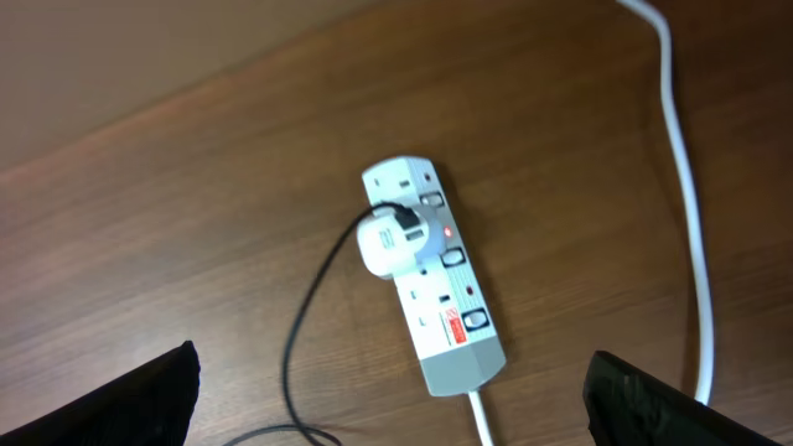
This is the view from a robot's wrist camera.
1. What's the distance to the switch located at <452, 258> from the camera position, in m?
0.34 m.
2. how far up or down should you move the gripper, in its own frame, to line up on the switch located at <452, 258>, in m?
0.10 m down.
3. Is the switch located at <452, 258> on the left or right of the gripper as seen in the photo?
Right.
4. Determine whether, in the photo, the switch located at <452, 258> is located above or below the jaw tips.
Above.
